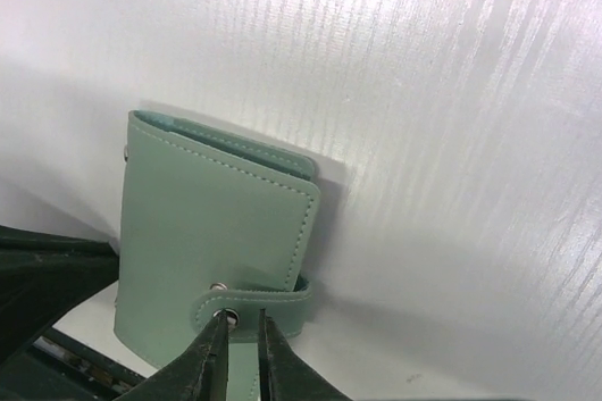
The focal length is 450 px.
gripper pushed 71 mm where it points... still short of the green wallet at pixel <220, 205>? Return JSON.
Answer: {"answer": false}
